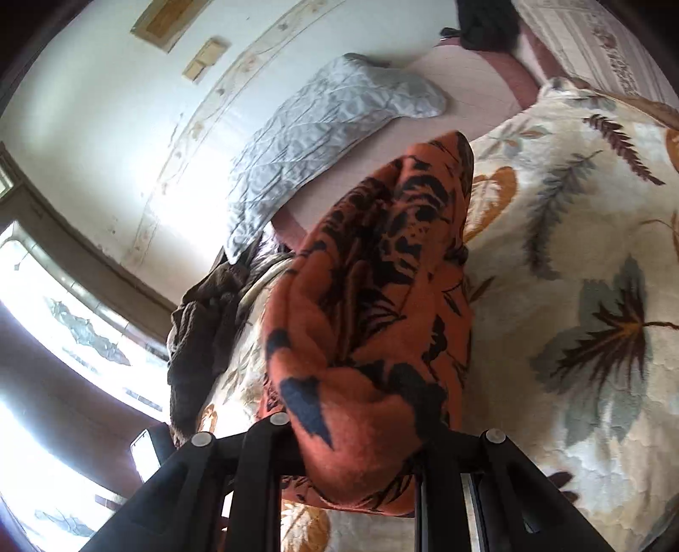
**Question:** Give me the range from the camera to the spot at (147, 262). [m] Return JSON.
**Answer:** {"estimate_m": 1.066}

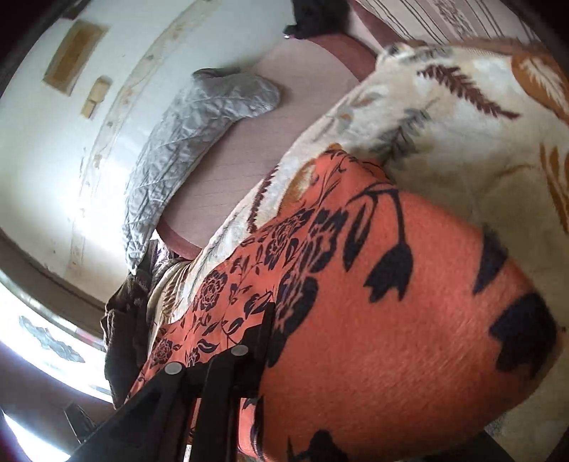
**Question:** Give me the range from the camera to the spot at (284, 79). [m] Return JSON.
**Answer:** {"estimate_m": 0.380}

